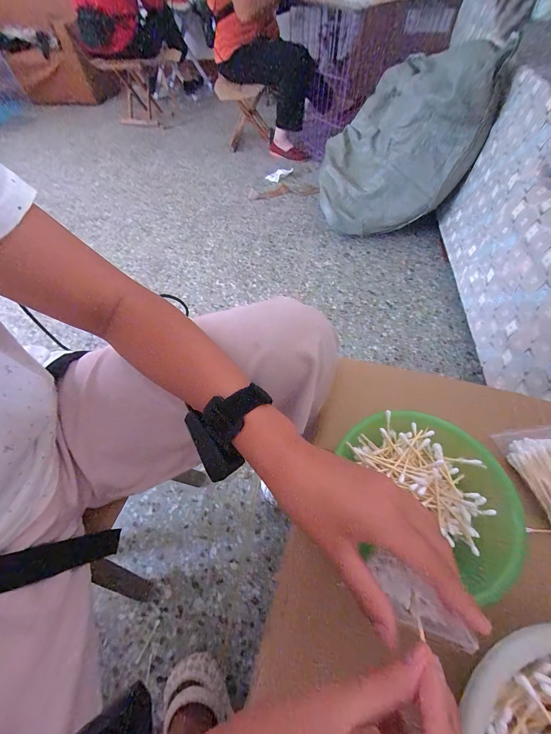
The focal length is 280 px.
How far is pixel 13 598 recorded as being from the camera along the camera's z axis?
10.56 inches

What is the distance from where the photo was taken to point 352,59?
159.4cm

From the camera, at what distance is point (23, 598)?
10.73 inches

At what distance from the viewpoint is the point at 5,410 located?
0.221 metres

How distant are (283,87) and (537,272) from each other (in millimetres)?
1847

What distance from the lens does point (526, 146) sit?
2.336 ft

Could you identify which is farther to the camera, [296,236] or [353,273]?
[296,236]

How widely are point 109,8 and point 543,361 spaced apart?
113.76 inches

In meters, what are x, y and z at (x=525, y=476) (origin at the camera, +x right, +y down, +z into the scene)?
(0.253, 0.110, 0.286)

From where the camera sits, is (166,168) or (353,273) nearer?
(353,273)

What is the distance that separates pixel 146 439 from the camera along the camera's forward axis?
1.184ft

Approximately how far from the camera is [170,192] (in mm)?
1634

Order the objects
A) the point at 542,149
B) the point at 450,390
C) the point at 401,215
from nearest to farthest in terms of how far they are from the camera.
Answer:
the point at 450,390 → the point at 542,149 → the point at 401,215

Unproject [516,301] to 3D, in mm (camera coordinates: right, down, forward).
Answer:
(599, -163, 703)

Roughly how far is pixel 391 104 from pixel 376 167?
20.4cm

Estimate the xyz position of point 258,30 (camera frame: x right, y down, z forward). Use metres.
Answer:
(-0.090, -1.756, 1.476)

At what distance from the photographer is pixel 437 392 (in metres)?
0.374

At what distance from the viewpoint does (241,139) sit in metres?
1.901

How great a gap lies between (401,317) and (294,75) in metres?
1.552

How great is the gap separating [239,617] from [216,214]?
1587 mm

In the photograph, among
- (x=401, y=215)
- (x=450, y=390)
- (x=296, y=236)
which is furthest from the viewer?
(x=296, y=236)

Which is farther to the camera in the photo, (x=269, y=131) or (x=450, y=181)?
(x=269, y=131)

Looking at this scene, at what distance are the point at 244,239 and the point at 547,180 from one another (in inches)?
41.65
